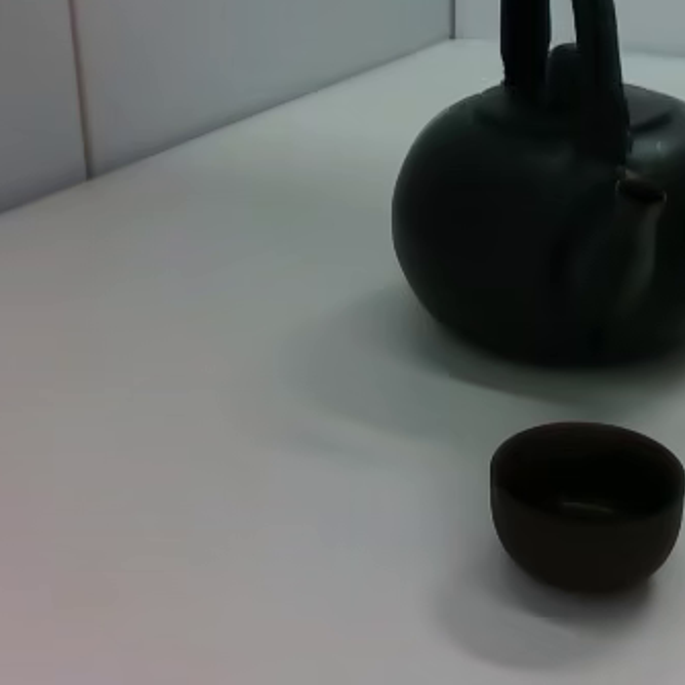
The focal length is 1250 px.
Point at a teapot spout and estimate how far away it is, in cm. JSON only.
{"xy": [610, 263], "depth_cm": 38.8}
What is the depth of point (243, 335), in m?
0.47
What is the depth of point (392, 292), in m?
0.51
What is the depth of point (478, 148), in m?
0.42
